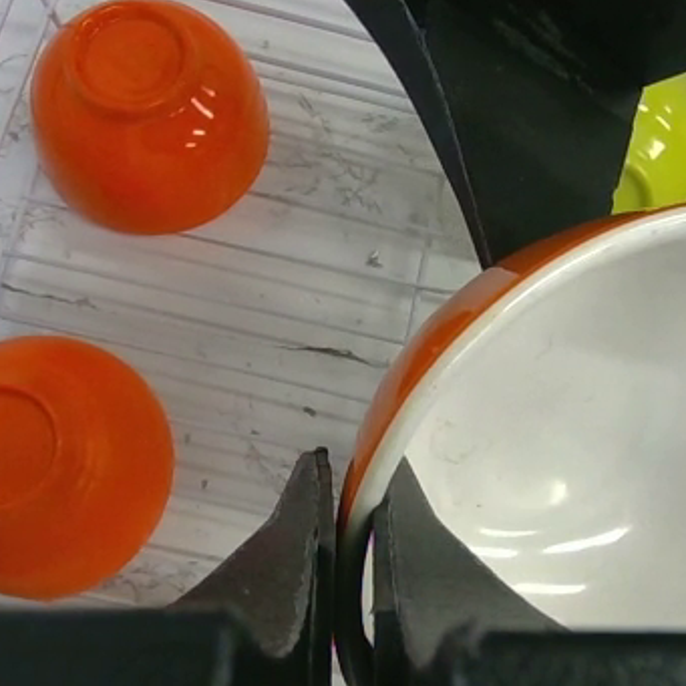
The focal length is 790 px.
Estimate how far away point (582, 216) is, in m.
0.18
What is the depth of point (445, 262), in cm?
40.9
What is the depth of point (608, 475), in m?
0.17
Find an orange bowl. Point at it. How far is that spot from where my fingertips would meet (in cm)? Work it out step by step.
Where the fingertips would meet: at (358, 470), depth ~ 14.9 cm
Orange bowl: at (149, 111), depth ~ 32.1 cm
Ahead = object depth - fingertip depth = 32.1 - 14.9 = 17.2 cm
Right of the fingertips ~ -8.7 cm
Down from the fingertips ~ -12.5 cm
Straight-line distance = sqrt(ahead**2 + right**2 + down**2) = sqrt(17.2**2 + (-8.7)**2 + (-12.5)**2) = 23.0 cm
